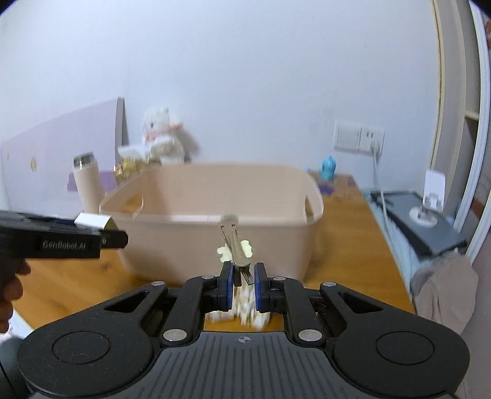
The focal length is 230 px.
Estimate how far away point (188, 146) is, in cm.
79.1
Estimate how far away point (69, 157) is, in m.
0.813
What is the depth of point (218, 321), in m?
0.256
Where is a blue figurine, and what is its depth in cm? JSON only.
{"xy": [326, 172], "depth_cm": 66.0}
